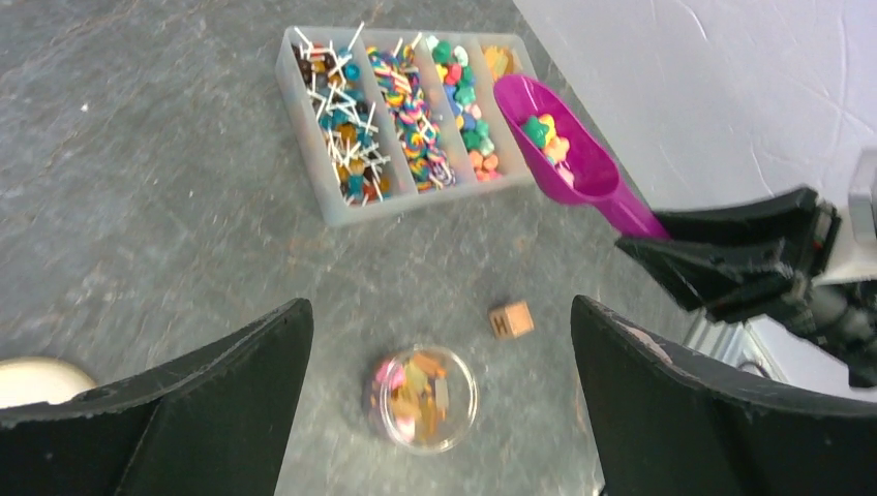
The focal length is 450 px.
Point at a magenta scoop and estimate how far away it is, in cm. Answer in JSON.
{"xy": [588, 183], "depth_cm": 35.4}
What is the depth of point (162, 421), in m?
0.068
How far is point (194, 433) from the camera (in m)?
0.077
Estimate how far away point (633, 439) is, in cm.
9.9
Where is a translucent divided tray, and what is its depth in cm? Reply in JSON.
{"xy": [406, 198], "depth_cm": 40.4}
